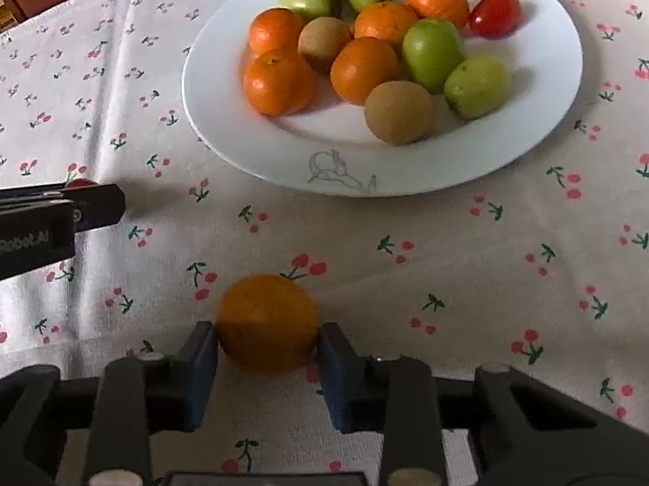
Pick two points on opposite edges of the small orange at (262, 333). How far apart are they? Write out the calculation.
Actual size ~ 2.9 cm
Edge pixels: (244, 371), (290, 280)
Size in the image = sqrt((290 - 244)**2 + (371 - 280)**2) = 102 px
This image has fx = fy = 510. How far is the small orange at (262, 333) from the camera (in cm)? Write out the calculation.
Distance = focal length * actual size / size in the image = 510 * 2.9 / 102 = 14.5 cm
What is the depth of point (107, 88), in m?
0.30
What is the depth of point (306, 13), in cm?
25.6
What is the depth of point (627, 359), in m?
0.13
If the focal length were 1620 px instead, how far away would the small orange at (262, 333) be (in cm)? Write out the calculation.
Distance = focal length * actual size / size in the image = 1620 * 2.9 / 102 = 46.1 cm
